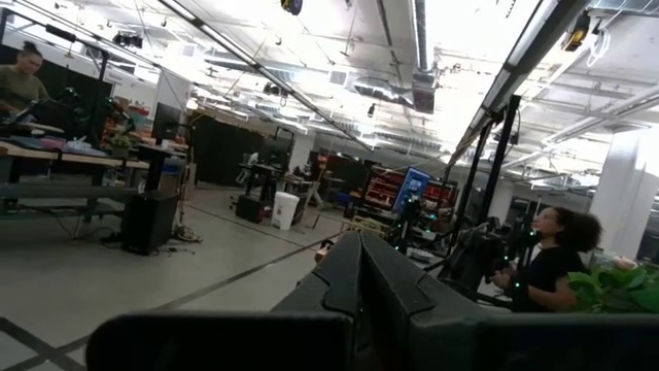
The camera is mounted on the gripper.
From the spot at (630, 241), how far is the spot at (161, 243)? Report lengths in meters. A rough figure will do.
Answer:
Just about 5.36 meters.
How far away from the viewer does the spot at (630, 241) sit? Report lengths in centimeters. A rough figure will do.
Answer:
390 centimeters from the camera.
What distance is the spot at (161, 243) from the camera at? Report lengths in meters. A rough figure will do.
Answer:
Depth: 3.50 meters.
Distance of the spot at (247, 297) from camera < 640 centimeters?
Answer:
Yes
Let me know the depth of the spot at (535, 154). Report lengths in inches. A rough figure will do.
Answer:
The depth is 189 inches.
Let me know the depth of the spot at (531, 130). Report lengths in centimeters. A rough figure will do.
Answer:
About 477 centimeters from the camera.
